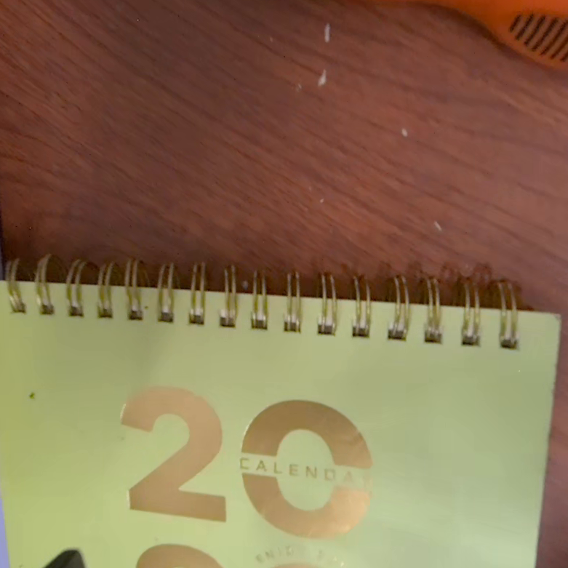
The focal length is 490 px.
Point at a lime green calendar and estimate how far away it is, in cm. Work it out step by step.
Location: (283, 457)
Opposite edges: (2, 497), (538, 526)
Apparent size = √((538 − 2)² + (526 − 497)²) = 537 px
Actual size ≈ 14.7 cm
Depth = focal length × actual size / apparent size = 490 × 14.7 / 537 = 13.4 cm
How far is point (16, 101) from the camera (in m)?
0.131
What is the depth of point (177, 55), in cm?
12.1
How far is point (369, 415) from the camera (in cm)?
11.8
